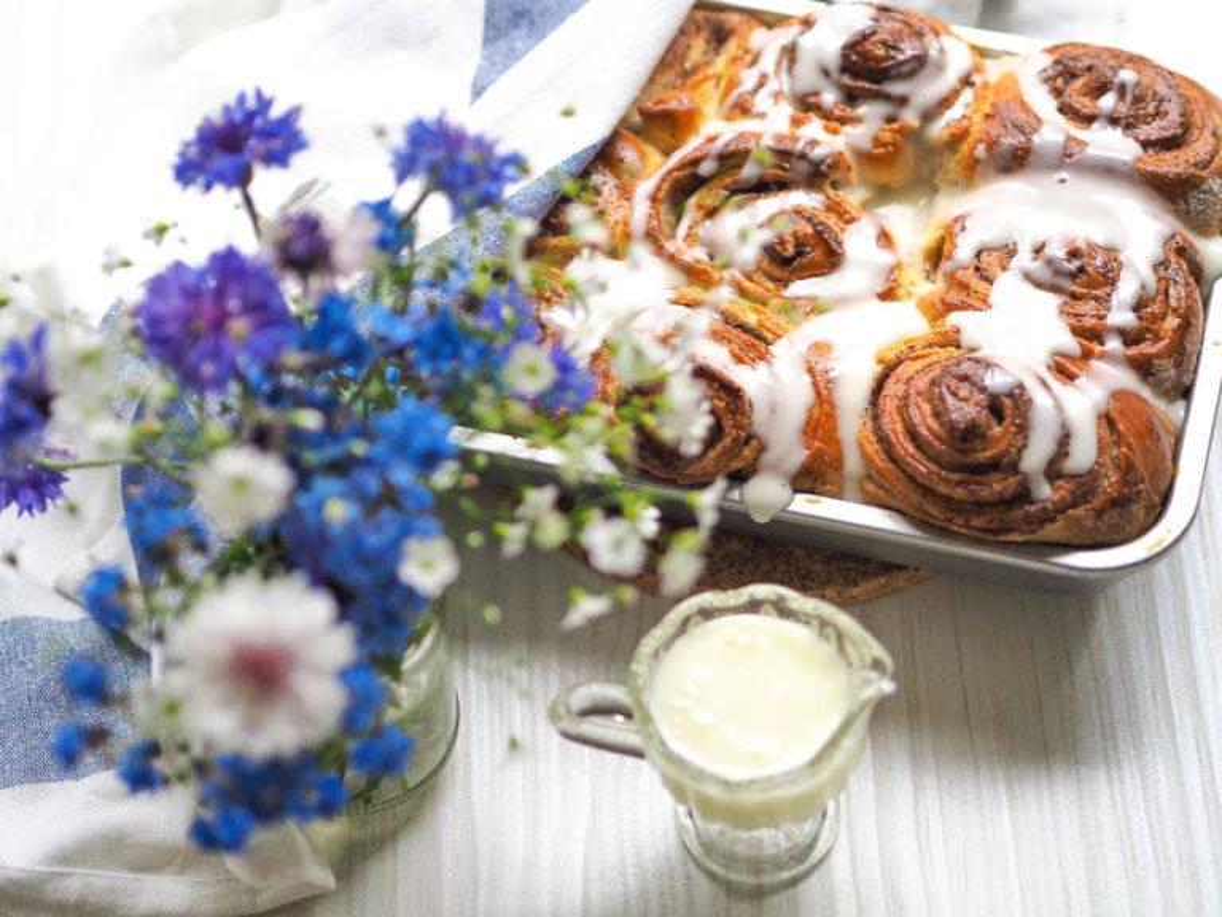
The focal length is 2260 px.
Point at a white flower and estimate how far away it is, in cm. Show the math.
Pixel: (260, 666)
Opposite edges: (180, 707), (347, 624)
Apparent size = sqrt((347 - 180)^2 + (707 - 624)^2) = 186 px
Real size: about 4.4 cm
Distance = focal length * real size / apparent size = 2260 * 4.4 / 186 = 53.5 cm
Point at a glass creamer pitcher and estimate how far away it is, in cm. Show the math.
Pixel: (731, 669)
Opposite edges: (731, 593), (762, 889)
Apparent size = sqrt((762 - 731)^2 + (889 - 593)^2) = 298 px
Real size: about 8.9 cm
Distance = focal length * real size / apparent size = 2260 * 8.9 / 298 = 67.5 cm
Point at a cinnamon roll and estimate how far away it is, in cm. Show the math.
Pixel: (993, 443)
Opposite edges: (866, 417), (1168, 481)
Apparent size = sqrt((1168 - 866)^2 + (481 - 417)^2) = 309 px
Real size: about 9.8 cm
Distance = focal length * real size / apparent size = 2260 * 9.8 / 309 = 71.7 cm
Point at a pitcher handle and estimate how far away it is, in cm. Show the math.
Pixel: (597, 718)
Opposite edges: (556, 698), (643, 747)
Apparent size = sqrt((643 - 556)^2 + (747 - 698)^2) = 100 px
Real size: about 3.0 cm
Distance = focal length * real size / apparent size = 2260 * 3.0 / 100 = 67.8 cm
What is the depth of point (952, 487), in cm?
71.4
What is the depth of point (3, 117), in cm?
90.4
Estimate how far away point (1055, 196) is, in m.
0.789
